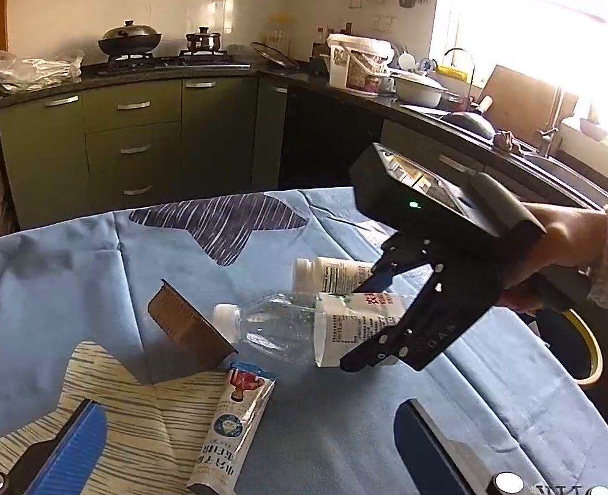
Q: what is distance between the spot at pixel (84, 0) and the spot at pixel (300, 394)
A) 14.1ft
B) 4.0ft
C) 7.5ft
A: C)
Q: How far into the scene is the spot at pixel (54, 82), counting from the camera?
A) 4.4ft
B) 7.6ft
C) 2.6ft
D) 13.1ft
A: A)
Q: In this photo, does the spot at pixel (300, 394) lie less than 2ft from the point the shot was taken from?
A) No
B) Yes
A: B)
Q: The spot at pixel (84, 0) or the spot at pixel (285, 377), which one's closer?
A) the spot at pixel (84, 0)
B) the spot at pixel (285, 377)
A: B)
Q: What's the range from the camera to the spot at pixel (340, 276)?
A) 1.2ft
B) 1.9ft
C) 3.0ft
A: A)
